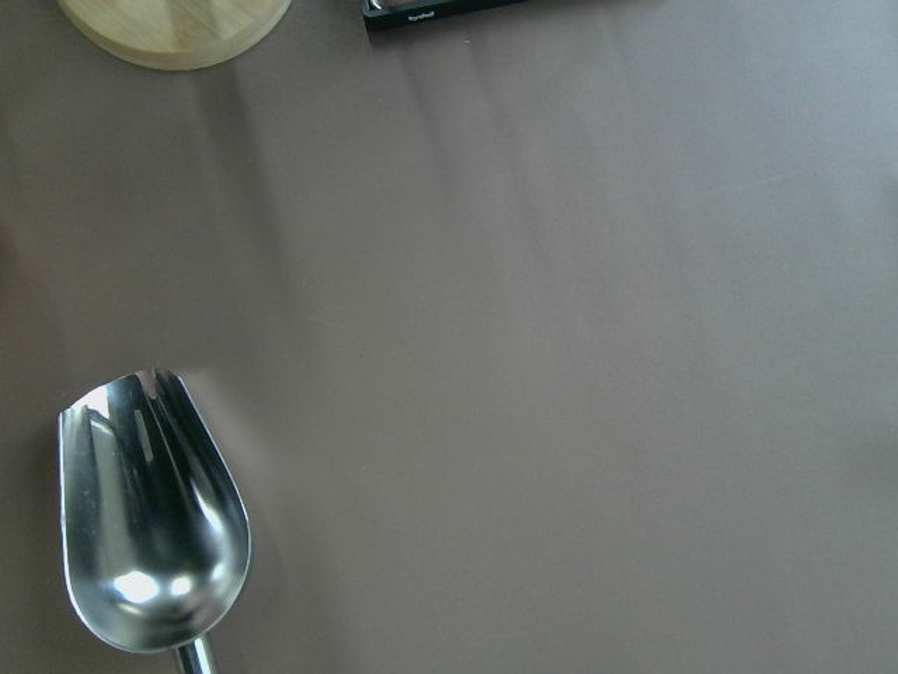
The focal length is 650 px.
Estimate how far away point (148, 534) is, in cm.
34.5
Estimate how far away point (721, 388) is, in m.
0.392
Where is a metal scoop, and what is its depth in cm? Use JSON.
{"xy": [156, 539], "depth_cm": 34.5}
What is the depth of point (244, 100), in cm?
38.6
